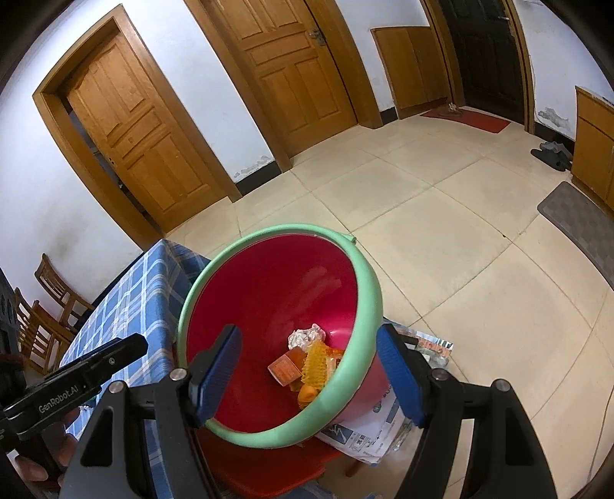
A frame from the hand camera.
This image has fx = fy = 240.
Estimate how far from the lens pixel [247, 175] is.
163.6 cm.

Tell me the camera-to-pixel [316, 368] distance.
34.6 cm.

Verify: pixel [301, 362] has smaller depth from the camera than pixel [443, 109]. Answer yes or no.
Yes.

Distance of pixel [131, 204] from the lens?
156.8 cm.

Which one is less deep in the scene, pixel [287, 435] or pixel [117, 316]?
Pixel [287, 435].

